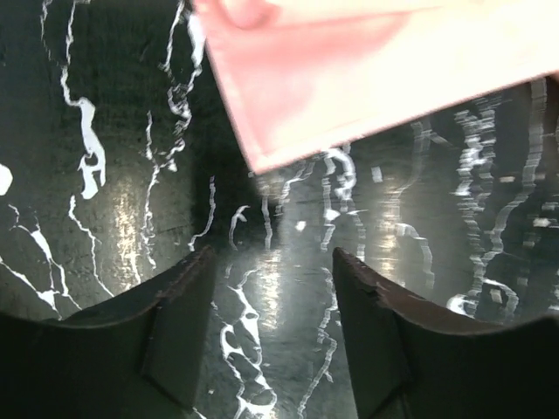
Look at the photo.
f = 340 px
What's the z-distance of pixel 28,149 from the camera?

17.4 centimeters

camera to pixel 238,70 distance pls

18.8 centimeters

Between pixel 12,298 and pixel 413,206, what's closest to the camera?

Pixel 12,298

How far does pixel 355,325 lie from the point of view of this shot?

11.3 centimeters

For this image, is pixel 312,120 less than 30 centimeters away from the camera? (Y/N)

Y

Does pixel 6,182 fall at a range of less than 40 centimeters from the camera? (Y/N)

Y

